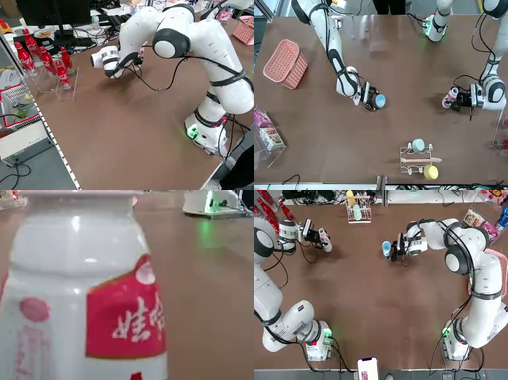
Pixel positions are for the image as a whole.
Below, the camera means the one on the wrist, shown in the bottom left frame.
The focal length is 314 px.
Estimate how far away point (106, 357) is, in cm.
8.7
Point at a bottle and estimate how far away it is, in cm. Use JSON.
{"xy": [81, 310], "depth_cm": 8.4}
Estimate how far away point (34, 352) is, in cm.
8.9
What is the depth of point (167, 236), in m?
0.901
